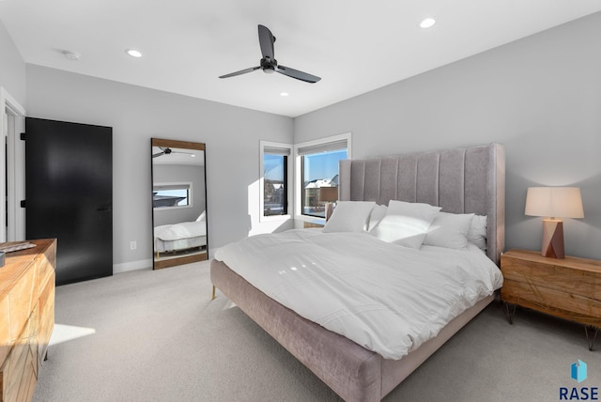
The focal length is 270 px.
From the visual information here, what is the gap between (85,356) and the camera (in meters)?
1.96

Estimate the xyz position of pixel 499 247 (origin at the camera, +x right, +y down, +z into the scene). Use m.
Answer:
(1.95, 0.46, 2.63)

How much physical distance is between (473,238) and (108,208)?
4449 mm

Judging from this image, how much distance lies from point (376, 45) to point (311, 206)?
3281 mm

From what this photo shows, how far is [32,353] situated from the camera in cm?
141

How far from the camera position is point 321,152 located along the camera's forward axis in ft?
16.6

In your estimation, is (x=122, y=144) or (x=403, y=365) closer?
(x=403, y=365)

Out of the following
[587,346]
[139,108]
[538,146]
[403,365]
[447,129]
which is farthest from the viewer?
[139,108]

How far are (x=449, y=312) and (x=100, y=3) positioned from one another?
3.44 m

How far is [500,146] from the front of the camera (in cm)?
264

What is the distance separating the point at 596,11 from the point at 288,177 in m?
4.49

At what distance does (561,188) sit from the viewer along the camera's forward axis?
2.21 m

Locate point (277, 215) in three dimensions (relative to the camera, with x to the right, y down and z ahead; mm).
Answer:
(-478, 302, 5555)

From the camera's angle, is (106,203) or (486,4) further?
(106,203)

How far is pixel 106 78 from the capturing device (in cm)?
358

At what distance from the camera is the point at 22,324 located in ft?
4.10

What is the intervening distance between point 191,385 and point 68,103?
3727 millimetres

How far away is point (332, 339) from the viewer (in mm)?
1392

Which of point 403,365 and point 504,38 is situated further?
point 504,38

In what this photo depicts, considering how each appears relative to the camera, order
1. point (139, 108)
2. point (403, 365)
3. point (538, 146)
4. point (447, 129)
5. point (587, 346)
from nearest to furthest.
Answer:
point (403, 365) → point (587, 346) → point (538, 146) → point (447, 129) → point (139, 108)

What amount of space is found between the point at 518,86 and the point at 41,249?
4.30m

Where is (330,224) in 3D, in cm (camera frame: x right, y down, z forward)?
(38, 30, 340)

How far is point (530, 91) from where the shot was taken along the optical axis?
8.55ft
